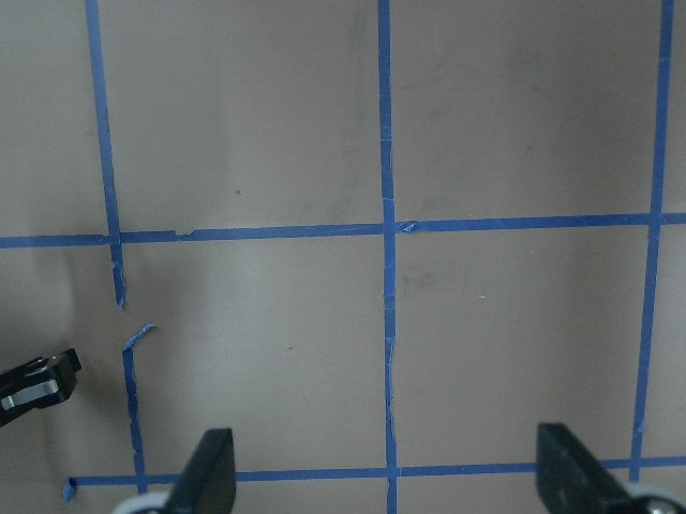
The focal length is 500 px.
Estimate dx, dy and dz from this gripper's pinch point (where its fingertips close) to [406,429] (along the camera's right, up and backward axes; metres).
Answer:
(0.047, -0.105, -0.313)

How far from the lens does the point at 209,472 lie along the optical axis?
121 mm

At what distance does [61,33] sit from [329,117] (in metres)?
0.23

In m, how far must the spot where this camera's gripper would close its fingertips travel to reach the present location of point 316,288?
0.29

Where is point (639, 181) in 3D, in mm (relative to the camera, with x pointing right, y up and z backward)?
(258, 68, -435)

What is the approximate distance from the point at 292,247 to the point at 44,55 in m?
0.26

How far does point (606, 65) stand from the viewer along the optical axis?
1.373ft

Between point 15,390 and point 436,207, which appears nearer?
point 15,390

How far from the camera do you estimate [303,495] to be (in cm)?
48.5

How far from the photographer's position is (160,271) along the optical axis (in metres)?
0.45

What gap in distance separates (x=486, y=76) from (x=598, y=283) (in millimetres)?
210

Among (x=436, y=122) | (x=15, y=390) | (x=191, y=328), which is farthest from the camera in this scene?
(x=191, y=328)

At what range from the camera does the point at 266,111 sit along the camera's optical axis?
42.5cm

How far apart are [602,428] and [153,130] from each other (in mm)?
496

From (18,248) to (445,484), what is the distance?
1.489 ft

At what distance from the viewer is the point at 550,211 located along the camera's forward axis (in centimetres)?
43.9

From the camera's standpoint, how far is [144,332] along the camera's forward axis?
45.6cm

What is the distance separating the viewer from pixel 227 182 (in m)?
0.43

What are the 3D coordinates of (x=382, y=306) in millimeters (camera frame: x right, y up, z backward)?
(34, -44, -454)

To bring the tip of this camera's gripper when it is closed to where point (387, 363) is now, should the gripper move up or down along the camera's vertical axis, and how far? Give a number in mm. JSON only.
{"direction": "down", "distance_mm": 39}

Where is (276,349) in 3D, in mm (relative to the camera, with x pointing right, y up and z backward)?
(-63, -84, -460)

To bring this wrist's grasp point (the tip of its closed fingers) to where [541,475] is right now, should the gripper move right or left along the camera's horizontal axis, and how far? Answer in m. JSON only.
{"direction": "right", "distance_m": 0.045}

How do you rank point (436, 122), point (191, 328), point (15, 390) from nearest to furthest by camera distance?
point (15, 390)
point (436, 122)
point (191, 328)

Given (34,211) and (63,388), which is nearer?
(63,388)

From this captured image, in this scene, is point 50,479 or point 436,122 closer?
point 436,122

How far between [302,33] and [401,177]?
14.5cm

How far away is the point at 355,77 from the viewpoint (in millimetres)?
421
